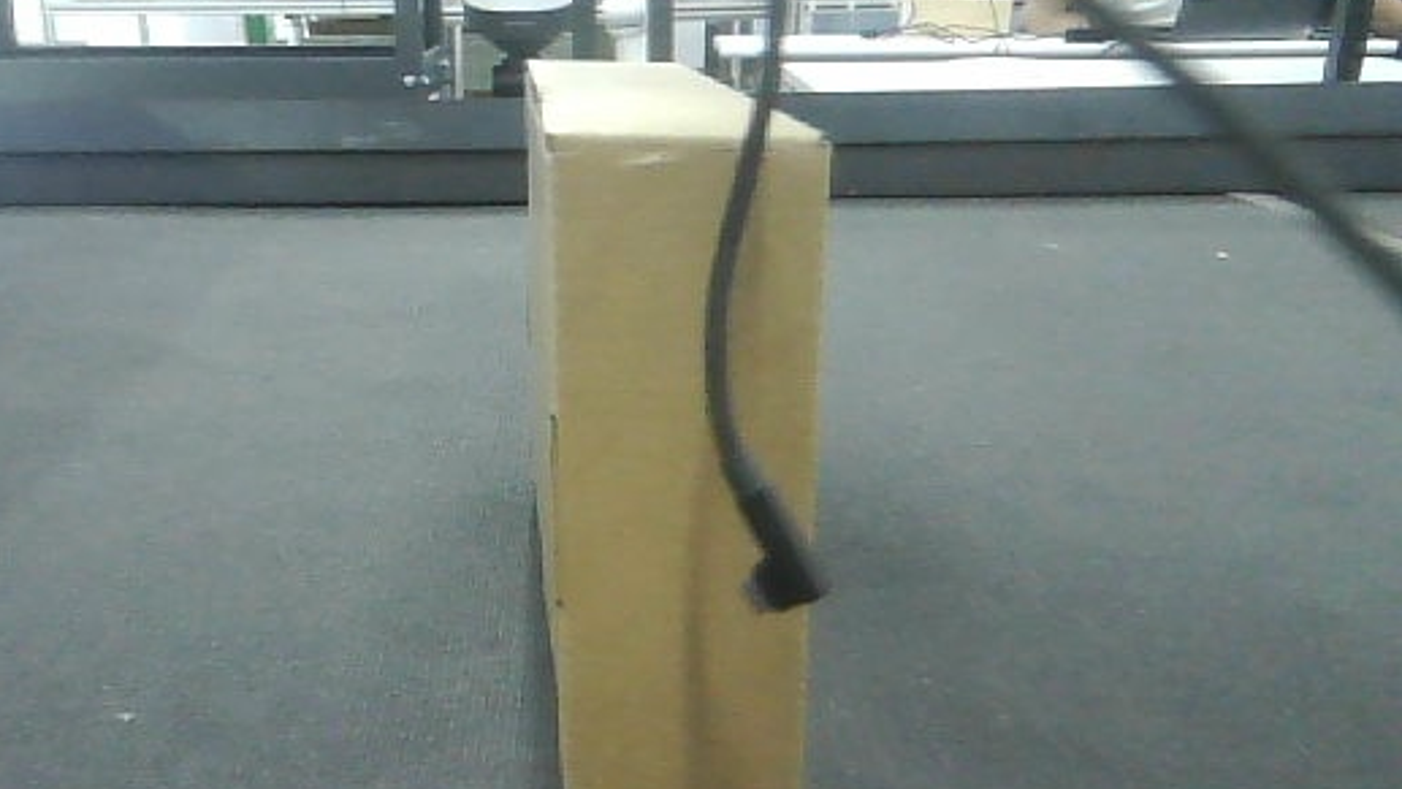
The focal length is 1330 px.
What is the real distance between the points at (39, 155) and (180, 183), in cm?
11.3
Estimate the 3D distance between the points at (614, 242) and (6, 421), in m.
0.450
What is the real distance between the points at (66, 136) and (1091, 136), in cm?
78.5
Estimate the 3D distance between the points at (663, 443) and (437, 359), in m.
0.448
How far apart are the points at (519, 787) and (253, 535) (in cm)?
20.0
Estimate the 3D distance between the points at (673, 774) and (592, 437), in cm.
8.0
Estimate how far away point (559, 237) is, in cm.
25.7
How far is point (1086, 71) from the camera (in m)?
3.033
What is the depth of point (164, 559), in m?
0.467
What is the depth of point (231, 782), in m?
0.337
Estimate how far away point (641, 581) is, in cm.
28.3
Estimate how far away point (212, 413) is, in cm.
62.6
